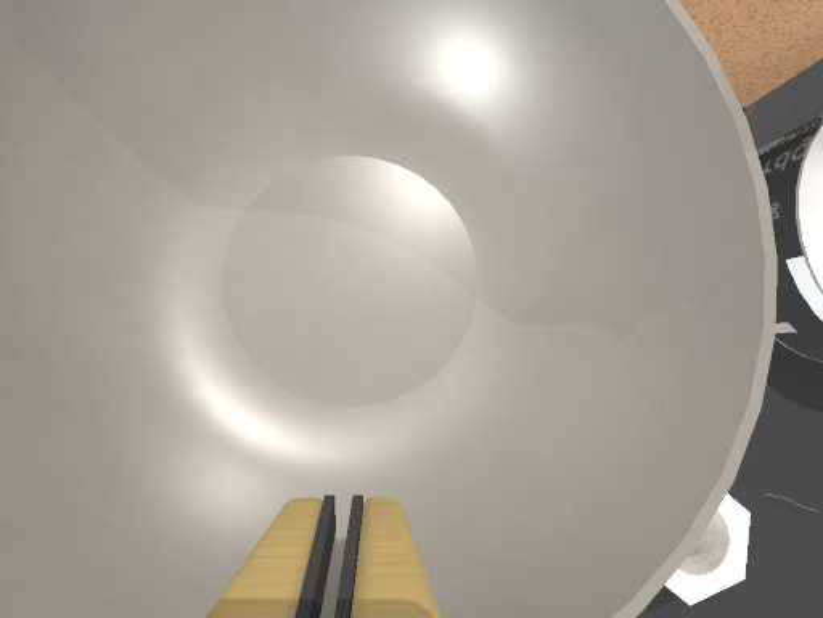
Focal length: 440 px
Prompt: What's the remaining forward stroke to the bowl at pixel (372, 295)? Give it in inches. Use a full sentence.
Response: The forward offset of the bowl from the gripper's fingertips along the tool axis is 2.5 inches.

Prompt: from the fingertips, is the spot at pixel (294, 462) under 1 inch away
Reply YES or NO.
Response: NO

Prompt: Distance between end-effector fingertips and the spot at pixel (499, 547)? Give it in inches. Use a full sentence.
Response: From the fingertips, the distance to the spot at pixel (499, 547) comes to 1.8 inches.

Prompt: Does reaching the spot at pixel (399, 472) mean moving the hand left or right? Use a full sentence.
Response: With the gripper as reference, the spot at pixel (399, 472) sits to the right.

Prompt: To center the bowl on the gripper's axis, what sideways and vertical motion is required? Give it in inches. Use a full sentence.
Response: Before approaching the bowl, the arm must first move 0.1 inches right and 1.1 inches up.

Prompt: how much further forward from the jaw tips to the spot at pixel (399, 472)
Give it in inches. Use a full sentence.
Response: Depth-wise, along the approach, the spot at pixel (399, 472) lies in front of the fingers by 1.5 inches.

